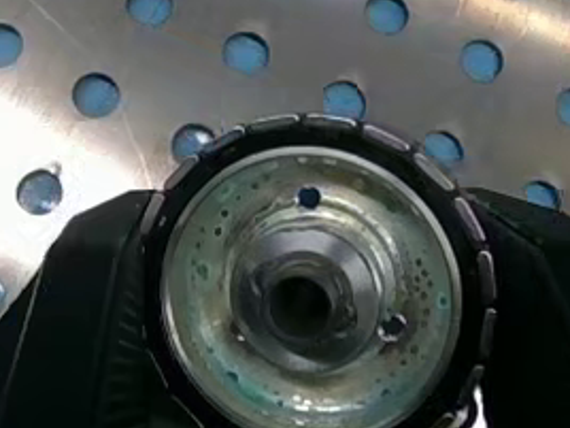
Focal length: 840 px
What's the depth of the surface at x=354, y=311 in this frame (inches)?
3.5

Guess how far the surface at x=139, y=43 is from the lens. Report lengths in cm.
13.4

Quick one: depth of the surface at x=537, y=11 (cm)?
15.0

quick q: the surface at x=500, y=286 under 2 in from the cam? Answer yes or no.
No

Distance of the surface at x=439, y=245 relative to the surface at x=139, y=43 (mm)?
67

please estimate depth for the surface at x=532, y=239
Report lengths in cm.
8.2

